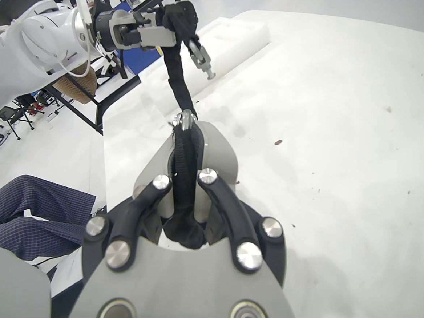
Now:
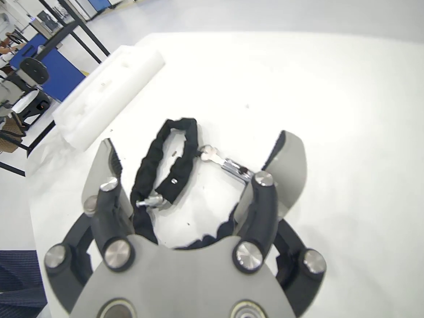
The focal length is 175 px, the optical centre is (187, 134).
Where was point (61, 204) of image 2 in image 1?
[136, 161]
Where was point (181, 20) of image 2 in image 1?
[265, 7]
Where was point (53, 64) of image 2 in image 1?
hidden
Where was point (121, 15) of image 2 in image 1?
out of view
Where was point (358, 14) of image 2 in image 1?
out of view
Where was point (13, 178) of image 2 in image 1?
[79, 125]
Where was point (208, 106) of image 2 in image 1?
[328, 99]
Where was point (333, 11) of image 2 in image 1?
out of view
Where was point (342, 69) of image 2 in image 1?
out of view
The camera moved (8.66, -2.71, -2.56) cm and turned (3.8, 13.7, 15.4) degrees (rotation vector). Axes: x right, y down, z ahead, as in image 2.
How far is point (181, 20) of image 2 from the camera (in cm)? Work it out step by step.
Match in image 1: (265, 7)
Lens distortion: too large to triangulate
Estimated depth ≈ 216.1 cm
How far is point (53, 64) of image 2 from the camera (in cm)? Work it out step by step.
Match in image 1: hidden, so can't triangulate
Estimated depth ≈ 158.6 cm
